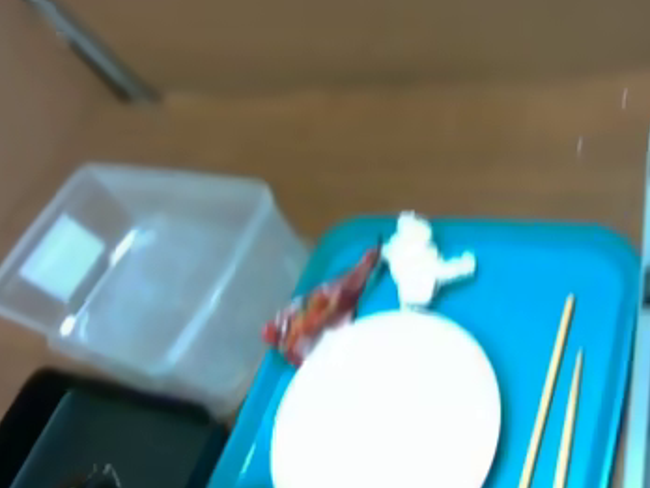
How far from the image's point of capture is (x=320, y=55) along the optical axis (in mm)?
753

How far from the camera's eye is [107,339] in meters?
0.699

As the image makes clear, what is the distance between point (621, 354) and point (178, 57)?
723 mm

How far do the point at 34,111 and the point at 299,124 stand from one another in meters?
0.481

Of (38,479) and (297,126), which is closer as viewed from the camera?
(38,479)

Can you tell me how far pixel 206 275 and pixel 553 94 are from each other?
0.407 metres

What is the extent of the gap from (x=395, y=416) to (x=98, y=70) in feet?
2.666

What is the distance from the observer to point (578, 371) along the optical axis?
403 mm

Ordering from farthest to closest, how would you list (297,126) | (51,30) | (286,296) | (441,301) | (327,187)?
1. (51,30)
2. (297,126)
3. (327,187)
4. (286,296)
5. (441,301)

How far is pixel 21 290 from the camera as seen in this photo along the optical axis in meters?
0.690

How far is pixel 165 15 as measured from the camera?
2.720 ft

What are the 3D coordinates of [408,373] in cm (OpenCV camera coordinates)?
(6.6, 10.2, 47.2)

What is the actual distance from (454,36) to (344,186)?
0.194m

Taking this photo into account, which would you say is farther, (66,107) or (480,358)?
(66,107)

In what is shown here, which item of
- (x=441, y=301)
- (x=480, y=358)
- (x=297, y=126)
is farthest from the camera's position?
(x=297, y=126)

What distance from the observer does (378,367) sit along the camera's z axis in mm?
489

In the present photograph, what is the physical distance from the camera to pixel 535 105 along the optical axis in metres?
0.585

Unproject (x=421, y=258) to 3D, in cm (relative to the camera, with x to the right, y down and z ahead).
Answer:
(8.2, 1.3, 50.3)

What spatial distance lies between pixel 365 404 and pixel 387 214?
0.663 feet

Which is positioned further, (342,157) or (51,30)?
(51,30)

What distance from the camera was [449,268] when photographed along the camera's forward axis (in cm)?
49.3

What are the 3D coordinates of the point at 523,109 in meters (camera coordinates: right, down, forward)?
(0.199, -0.134, 0.590)

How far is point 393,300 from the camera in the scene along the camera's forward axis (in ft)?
1.729
